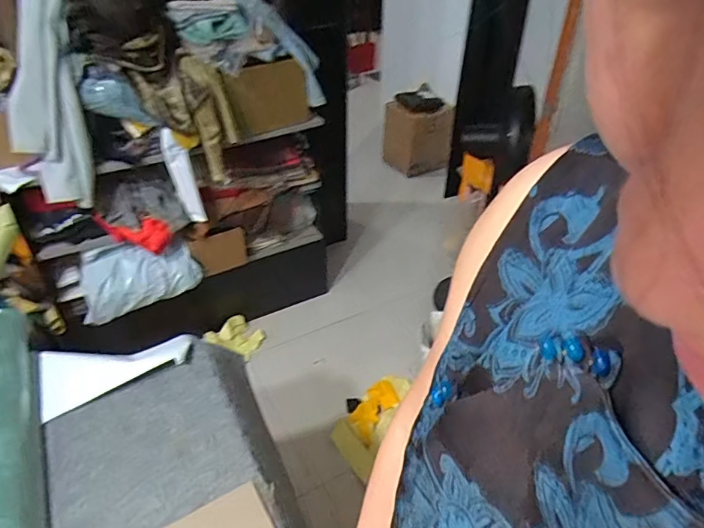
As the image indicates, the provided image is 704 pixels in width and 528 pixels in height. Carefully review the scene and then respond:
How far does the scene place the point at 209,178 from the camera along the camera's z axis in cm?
158.4

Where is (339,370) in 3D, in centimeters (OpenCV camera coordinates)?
(-4.8, 41.3, 191.8)

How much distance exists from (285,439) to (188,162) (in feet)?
3.062

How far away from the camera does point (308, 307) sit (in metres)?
2.099

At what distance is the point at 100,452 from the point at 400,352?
136.0 centimetres

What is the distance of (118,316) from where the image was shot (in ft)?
5.262

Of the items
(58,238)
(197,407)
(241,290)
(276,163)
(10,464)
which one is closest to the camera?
(10,464)

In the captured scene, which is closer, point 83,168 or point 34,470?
point 34,470

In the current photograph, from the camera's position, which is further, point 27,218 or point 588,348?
point 27,218

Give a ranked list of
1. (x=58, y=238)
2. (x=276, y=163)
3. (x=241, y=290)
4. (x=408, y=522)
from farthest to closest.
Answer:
(x=241, y=290), (x=276, y=163), (x=58, y=238), (x=408, y=522)

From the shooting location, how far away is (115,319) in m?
1.603

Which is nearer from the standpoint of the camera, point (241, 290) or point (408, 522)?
point (408, 522)

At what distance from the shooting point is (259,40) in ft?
4.582

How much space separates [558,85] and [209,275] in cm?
126.4

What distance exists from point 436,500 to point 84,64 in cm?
139.1

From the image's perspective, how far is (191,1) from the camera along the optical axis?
1313mm

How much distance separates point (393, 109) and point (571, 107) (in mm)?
1190

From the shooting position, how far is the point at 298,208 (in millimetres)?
1867

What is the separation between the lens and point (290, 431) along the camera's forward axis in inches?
66.52

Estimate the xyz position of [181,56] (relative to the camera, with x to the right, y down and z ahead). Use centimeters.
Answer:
(-46.0, -55.9, 132.9)

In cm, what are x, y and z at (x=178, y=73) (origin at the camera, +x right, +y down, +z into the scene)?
(-46.8, -51.2, 132.9)

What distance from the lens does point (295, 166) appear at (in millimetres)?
1774

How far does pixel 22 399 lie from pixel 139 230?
0.822 meters
